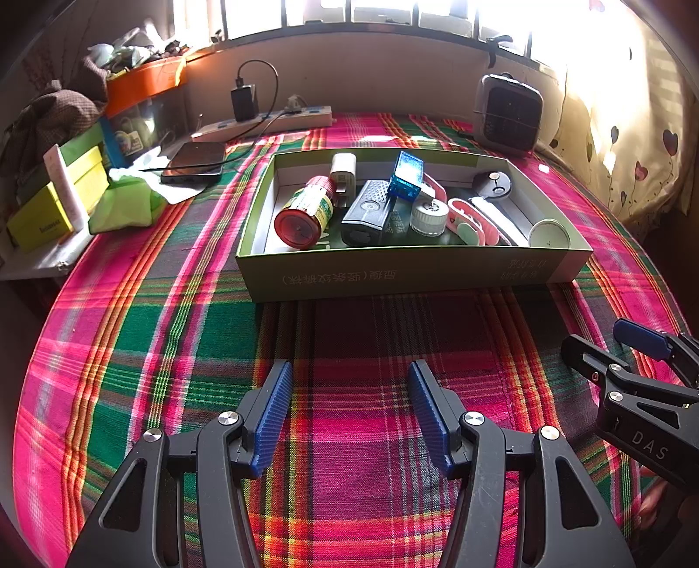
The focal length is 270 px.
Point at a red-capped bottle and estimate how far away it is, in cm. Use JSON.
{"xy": [303, 211], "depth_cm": 15.6}
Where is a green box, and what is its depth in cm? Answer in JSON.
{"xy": [410, 272], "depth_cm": 14.1}
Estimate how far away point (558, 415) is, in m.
0.103
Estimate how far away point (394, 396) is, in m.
0.119
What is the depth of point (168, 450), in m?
0.060
